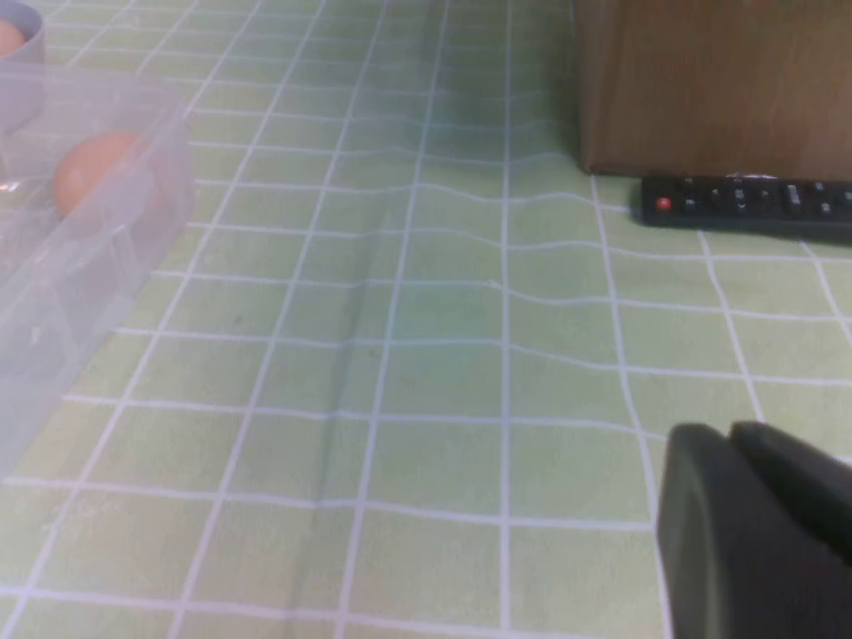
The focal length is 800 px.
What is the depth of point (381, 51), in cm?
55.0
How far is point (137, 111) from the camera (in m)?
0.368
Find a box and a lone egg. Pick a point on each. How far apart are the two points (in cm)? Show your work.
Box: at (68, 278), depth ≈ 28.2 cm
Lone egg: at (92, 168), depth ≈ 34.9 cm
Offset in the image plane ≈ 5.5 cm
Depth offset = 34.9 − 28.2 = 6.7 cm
Distance = √(offset in the image plane² + depth offset²) = √(5.5² + 6.7²) = 8.7 cm
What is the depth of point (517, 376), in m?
0.312
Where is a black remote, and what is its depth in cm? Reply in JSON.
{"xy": [744, 204], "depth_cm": 39.4}
